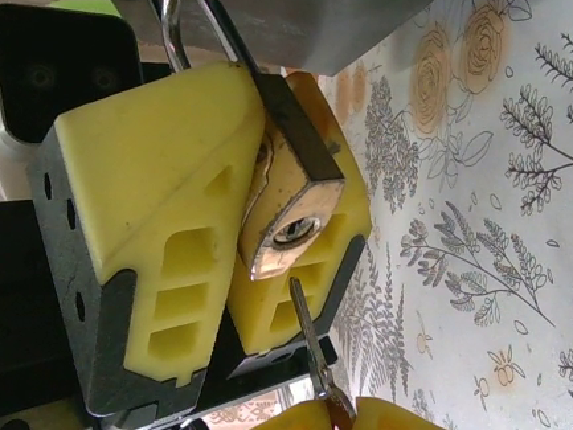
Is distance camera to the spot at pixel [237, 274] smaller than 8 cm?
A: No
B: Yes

A

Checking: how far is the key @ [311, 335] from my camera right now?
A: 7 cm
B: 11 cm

B

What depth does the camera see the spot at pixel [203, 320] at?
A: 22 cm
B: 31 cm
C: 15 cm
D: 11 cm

D

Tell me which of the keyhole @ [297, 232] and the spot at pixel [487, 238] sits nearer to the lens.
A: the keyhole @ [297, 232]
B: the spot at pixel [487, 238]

A

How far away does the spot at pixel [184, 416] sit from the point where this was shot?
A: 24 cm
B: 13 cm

B

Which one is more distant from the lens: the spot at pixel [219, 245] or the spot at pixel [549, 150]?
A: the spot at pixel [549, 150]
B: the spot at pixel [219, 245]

A

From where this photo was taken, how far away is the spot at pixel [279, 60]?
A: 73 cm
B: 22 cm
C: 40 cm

B

